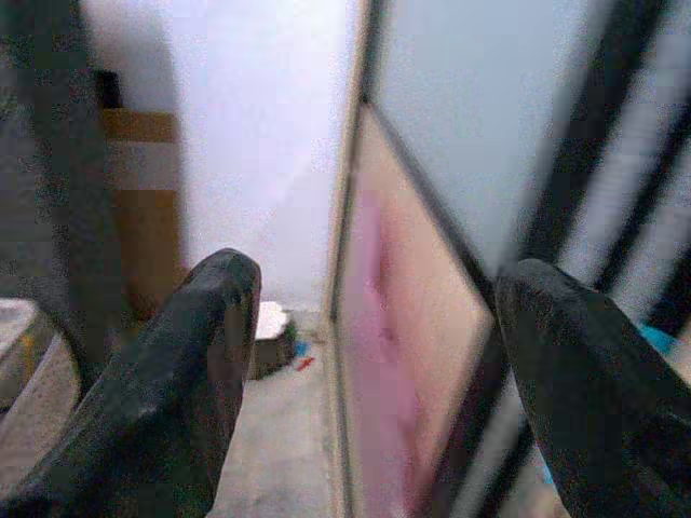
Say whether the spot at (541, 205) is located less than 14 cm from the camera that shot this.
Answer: no
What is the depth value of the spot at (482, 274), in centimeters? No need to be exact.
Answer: 30 cm
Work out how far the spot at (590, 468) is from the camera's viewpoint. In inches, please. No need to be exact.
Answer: 3 in
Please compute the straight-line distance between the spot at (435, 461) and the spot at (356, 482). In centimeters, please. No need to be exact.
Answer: 47 cm
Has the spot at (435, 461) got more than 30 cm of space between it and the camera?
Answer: yes
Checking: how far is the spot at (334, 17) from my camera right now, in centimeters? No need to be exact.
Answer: 87 cm
